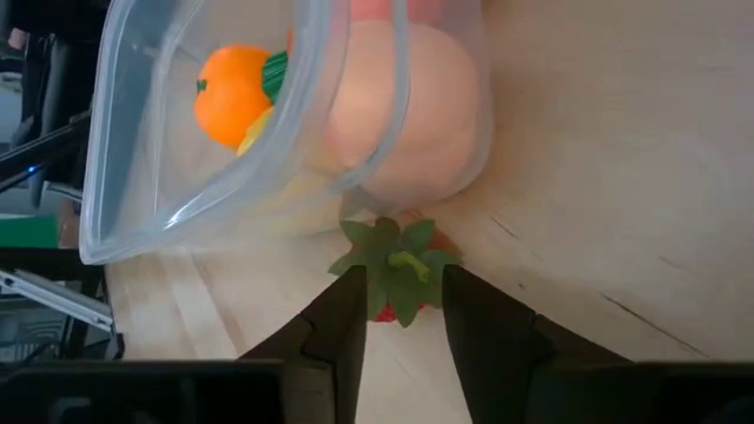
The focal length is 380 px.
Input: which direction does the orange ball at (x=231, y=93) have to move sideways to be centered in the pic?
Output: right
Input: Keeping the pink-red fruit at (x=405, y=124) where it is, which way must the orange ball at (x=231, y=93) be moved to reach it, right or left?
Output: right
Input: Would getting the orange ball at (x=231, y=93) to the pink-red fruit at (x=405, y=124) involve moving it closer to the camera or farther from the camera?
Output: closer
